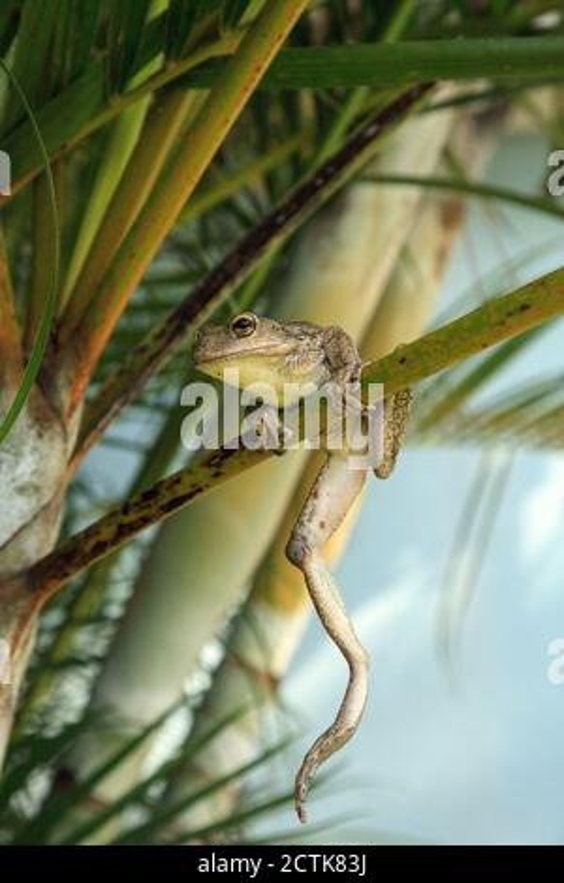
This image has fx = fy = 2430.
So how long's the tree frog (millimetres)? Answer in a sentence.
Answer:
Tip to tip, the tree frog measures about 95 mm.
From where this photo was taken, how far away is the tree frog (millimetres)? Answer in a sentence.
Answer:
Looking through the camera, the tree frog is about 446 mm away.
